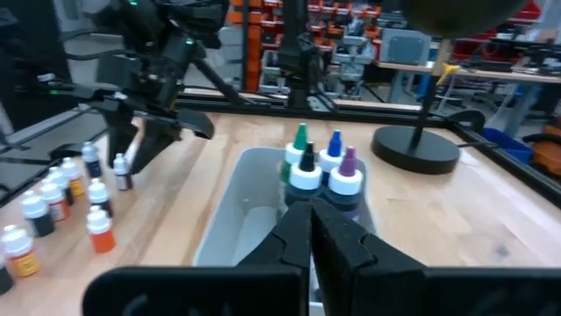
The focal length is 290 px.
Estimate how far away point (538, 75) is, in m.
2.219
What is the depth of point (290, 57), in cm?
60.5
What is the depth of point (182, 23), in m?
0.373
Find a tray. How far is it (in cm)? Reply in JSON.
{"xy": [242, 222], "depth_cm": 32.8}
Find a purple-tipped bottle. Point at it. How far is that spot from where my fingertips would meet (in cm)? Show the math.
Where the fingertips would meet: at (309, 208), depth ≈ 10.9 cm
Purple-tipped bottle: at (344, 191), depth ≈ 25.1 cm
Forward = object depth - fingertip depth = 25.1 - 10.9 = 14.2 cm
Right of the fingertips ≈ 4.4 cm
Down from the fingertips ≈ 1.0 cm
Distance = √(forward² + right² + down²) = √(14.2² + 4.4² + 1.0²) = 14.9 cm
